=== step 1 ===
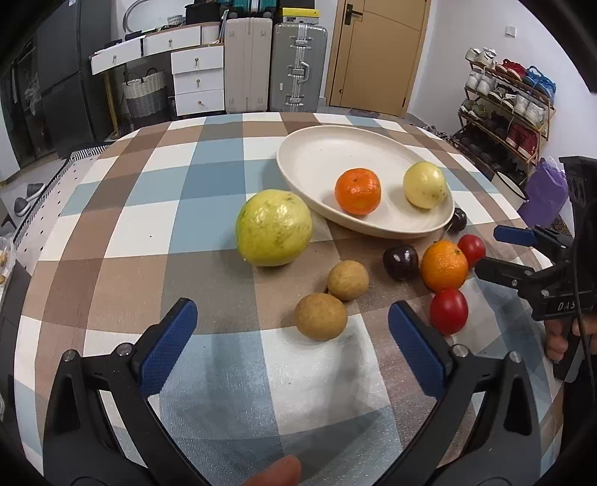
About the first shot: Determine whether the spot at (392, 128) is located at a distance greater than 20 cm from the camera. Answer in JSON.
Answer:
{"answer": true}
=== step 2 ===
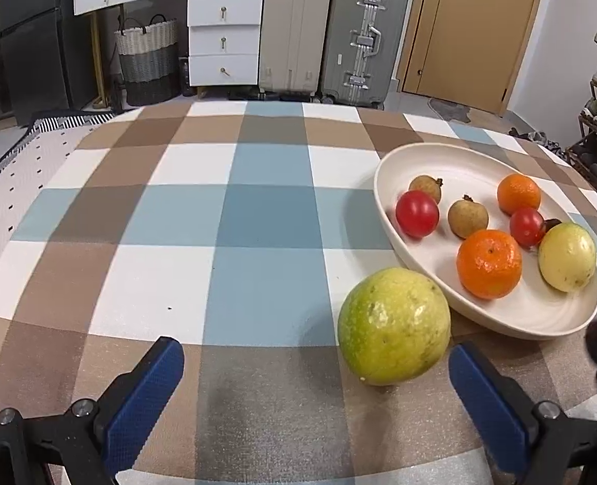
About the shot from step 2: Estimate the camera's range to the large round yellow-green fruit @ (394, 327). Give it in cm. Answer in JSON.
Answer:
{"answer_cm": 10.8}
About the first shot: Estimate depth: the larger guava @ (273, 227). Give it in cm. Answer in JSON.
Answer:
{"answer_cm": 13.0}
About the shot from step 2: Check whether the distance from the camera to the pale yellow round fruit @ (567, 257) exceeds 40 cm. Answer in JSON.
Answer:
{"answer": false}
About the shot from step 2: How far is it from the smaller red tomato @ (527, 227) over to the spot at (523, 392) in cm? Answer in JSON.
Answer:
{"answer_cm": 17.4}
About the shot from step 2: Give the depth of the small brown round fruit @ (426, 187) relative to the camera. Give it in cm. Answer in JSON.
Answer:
{"answer_cm": 20.8}
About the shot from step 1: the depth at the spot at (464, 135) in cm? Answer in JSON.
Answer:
{"answer_cm": 122.9}
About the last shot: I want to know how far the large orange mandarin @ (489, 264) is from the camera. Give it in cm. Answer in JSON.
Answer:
{"answer_cm": 15.2}
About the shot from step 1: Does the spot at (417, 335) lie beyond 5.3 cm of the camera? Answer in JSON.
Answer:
{"answer": true}
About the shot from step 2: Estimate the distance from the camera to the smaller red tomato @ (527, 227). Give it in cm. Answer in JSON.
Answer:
{"answer_cm": 19.3}
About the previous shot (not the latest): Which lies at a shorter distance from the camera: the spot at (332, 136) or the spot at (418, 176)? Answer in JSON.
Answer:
{"answer": "spot at (418, 176)"}
